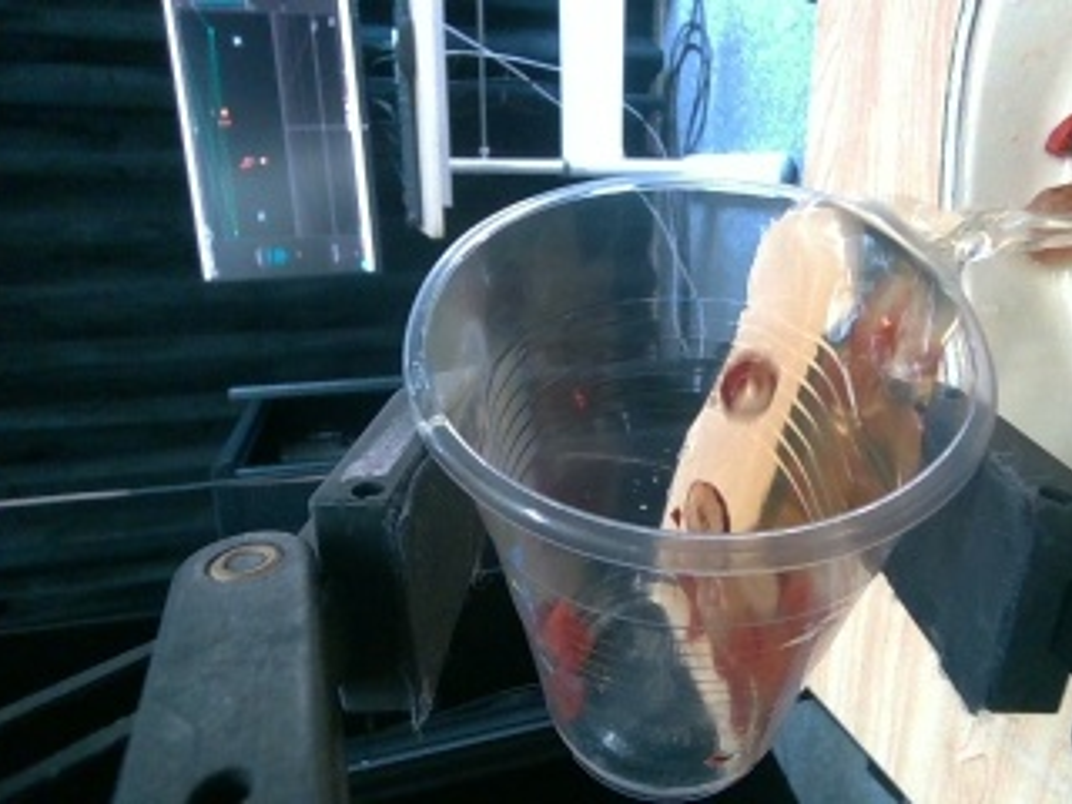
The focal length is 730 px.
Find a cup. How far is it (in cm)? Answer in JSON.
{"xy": [597, 313], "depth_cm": 12.2}
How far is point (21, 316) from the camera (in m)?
1.839
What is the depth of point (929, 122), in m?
0.343
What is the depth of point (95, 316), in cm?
187.1
